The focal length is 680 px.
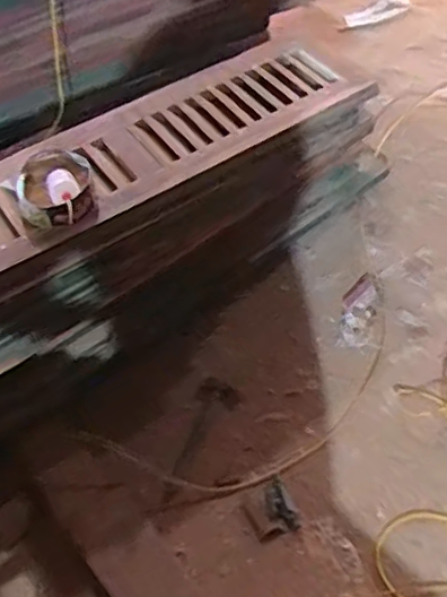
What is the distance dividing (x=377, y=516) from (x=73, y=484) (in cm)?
67.2

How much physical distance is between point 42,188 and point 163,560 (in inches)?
31.63

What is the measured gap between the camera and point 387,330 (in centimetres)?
170.6

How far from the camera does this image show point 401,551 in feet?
4.63

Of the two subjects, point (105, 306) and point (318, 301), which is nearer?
point (105, 306)

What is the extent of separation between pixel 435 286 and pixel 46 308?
1002mm

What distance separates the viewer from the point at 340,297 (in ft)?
5.90

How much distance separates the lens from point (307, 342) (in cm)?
172.9

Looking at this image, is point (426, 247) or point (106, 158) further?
point (426, 247)

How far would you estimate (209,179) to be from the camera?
135.4cm

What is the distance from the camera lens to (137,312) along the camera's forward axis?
1735mm

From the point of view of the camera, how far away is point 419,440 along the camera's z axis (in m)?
1.53

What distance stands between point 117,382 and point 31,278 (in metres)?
0.51

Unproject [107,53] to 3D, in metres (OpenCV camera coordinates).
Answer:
(-0.355, -0.750, 2.095)

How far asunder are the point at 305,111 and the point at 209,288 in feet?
1.79

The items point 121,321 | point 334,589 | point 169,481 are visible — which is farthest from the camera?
point 121,321

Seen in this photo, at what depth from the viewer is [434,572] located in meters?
1.38

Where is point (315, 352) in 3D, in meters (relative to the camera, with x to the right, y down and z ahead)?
(0.232, 0.136, 1.719)

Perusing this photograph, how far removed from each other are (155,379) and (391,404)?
56.6cm

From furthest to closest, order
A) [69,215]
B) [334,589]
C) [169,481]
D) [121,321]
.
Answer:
[121,321] > [169,481] > [334,589] > [69,215]

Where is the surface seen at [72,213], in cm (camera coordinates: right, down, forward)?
(-26.9, -15.2, 121.5)

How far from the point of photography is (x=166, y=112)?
4.816ft

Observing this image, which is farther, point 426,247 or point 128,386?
point 426,247
